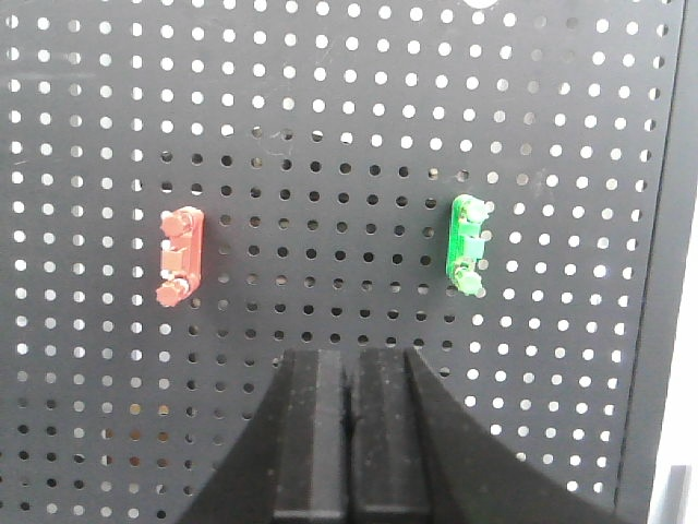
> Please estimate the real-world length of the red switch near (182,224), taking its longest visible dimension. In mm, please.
Around 49 mm.
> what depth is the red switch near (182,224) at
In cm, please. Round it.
Around 27 cm.
